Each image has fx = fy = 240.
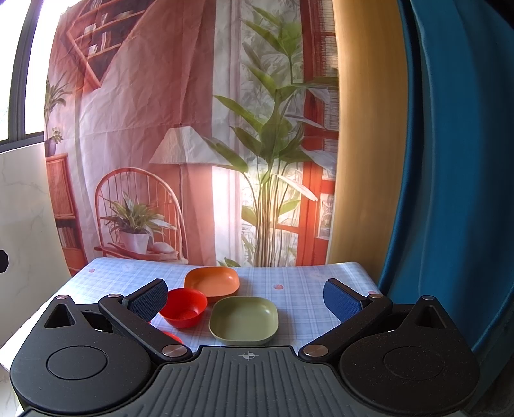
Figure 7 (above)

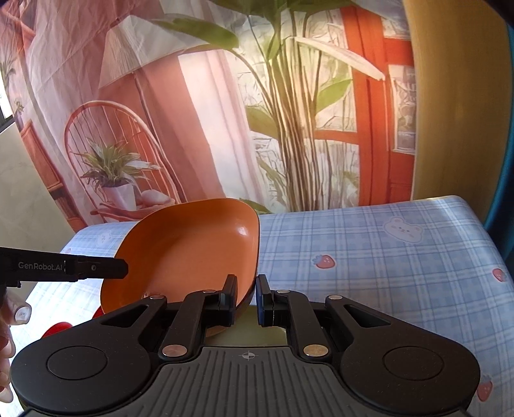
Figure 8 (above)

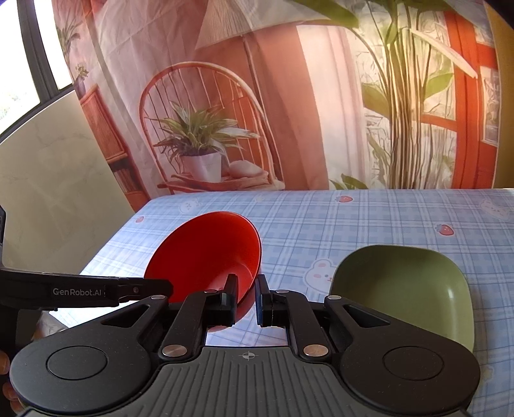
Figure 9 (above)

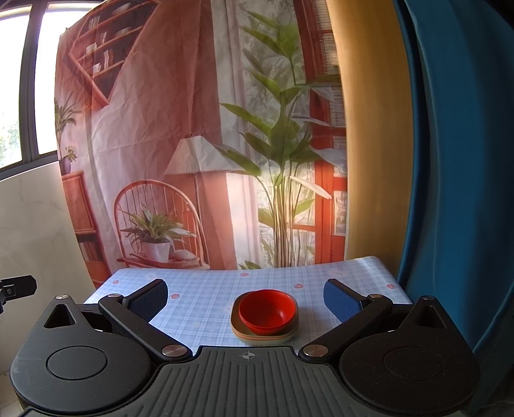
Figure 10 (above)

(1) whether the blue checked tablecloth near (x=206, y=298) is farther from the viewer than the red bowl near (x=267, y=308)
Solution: yes
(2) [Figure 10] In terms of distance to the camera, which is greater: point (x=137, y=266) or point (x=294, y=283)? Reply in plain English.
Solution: I'd go with point (x=137, y=266).
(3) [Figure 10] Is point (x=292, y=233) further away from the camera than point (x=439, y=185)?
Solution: yes
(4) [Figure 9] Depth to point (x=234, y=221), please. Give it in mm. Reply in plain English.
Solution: I'd say 185 mm.
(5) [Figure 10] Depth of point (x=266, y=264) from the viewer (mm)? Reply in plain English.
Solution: 868 mm from the camera.
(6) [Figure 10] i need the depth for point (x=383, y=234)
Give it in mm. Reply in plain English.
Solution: Close to 808 mm.
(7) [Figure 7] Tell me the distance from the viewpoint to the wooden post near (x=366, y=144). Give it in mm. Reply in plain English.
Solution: About 708 mm from the camera.
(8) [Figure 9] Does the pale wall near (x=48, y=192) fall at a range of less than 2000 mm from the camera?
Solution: yes
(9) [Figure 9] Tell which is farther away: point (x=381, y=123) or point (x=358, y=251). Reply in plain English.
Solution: My answer is point (x=381, y=123).
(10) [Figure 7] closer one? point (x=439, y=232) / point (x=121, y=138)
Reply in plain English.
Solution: Point (x=439, y=232) is closest.
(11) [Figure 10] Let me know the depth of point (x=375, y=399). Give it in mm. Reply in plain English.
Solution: 36 mm from the camera.
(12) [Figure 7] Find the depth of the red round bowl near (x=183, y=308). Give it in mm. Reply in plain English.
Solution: The depth is 548 mm.
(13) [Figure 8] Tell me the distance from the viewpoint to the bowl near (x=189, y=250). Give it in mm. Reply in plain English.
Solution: Approximately 209 mm.
